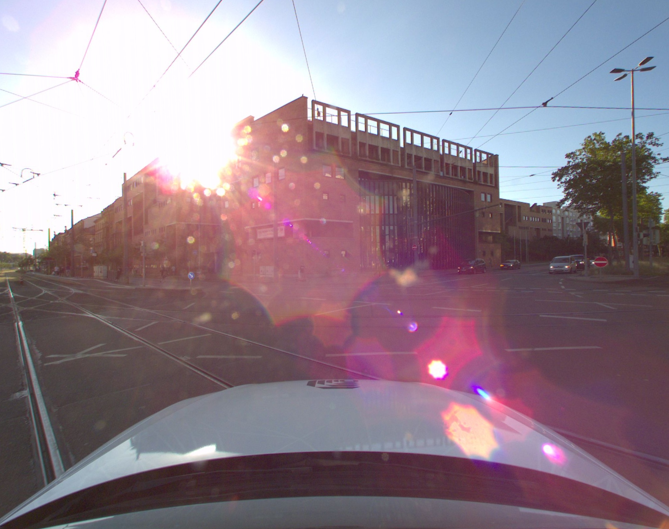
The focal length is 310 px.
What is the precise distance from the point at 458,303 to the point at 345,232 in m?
29.7

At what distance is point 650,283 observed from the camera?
16937 millimetres

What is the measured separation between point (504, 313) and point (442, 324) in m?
2.67

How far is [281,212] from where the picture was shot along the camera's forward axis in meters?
37.5

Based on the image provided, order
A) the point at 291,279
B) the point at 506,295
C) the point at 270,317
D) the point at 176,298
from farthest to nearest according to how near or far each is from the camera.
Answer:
the point at 291,279
the point at 176,298
the point at 506,295
the point at 270,317

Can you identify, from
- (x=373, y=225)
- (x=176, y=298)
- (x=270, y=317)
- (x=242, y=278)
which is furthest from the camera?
(x=373, y=225)

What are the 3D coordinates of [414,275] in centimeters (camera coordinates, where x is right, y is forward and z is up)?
(829, 3317, -116)

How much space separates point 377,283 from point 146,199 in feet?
189

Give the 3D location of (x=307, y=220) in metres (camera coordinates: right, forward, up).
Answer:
(-3.03, 35.31, 4.96)

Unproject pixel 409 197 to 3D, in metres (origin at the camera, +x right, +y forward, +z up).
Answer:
(9.67, 40.72, 8.57)

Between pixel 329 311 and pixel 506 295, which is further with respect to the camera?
pixel 506 295

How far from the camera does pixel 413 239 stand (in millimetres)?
40897

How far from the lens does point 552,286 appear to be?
1633 cm

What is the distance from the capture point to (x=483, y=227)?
176ft

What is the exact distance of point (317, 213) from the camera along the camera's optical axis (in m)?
35.9

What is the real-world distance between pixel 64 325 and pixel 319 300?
792cm

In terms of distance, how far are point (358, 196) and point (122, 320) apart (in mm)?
33026

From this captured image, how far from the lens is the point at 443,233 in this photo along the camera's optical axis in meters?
43.2

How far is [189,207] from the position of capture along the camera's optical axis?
51.3 meters

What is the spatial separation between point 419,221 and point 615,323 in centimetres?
2698

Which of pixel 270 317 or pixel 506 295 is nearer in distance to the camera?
pixel 270 317

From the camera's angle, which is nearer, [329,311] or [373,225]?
[329,311]

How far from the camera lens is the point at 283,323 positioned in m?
8.13
